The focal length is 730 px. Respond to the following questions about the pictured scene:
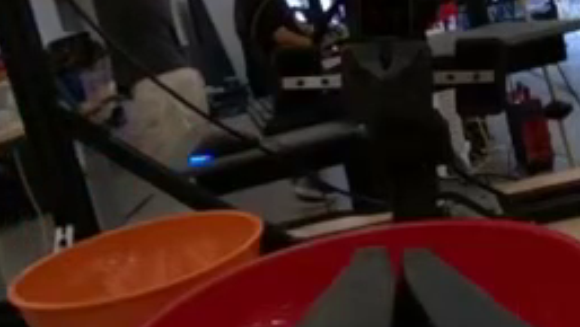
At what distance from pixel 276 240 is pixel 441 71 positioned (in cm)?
26.6

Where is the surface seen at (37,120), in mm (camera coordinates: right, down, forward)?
(-256, -44, 750)

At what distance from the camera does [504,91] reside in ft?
1.97

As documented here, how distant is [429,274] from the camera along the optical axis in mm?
93

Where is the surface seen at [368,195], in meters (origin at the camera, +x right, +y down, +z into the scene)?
(0.086, 0.034, 0.793)

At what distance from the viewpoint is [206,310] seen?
462 mm

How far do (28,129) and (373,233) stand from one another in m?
0.43

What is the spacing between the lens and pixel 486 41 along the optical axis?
0.60 metres

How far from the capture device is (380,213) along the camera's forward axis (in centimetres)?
79.3

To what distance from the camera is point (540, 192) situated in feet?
2.57

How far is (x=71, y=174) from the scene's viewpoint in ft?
2.52

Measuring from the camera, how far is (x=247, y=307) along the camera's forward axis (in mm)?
475

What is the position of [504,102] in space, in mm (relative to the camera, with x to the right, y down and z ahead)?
(178, -51, 600)

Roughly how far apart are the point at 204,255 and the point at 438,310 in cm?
60.7

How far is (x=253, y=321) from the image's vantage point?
0.47 meters
